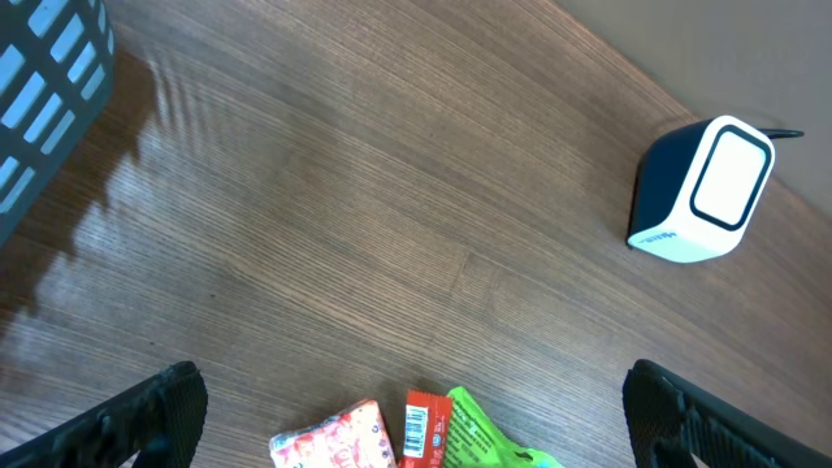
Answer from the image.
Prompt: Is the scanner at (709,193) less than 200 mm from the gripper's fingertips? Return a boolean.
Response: false

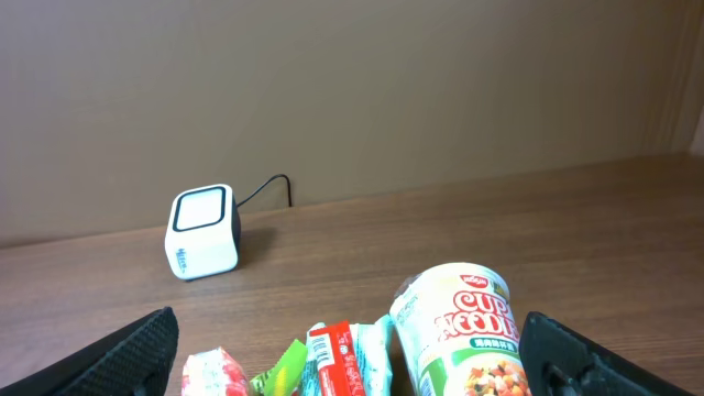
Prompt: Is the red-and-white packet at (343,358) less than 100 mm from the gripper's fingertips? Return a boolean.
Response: false

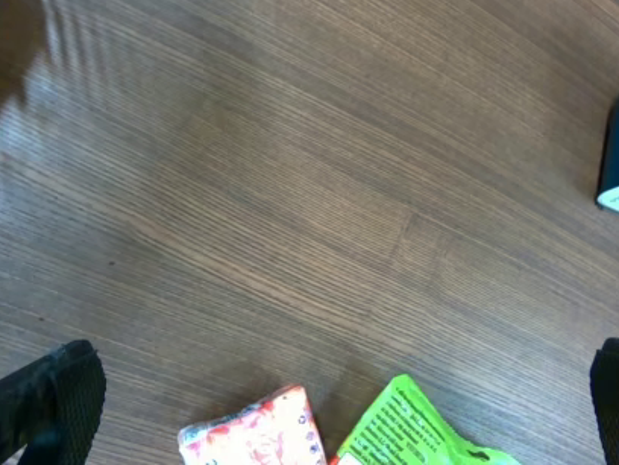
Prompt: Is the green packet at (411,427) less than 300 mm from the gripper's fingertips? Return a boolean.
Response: true

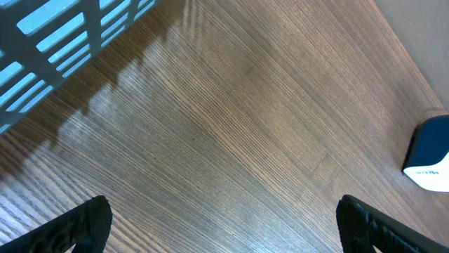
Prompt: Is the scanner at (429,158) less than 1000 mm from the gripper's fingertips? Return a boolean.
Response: true

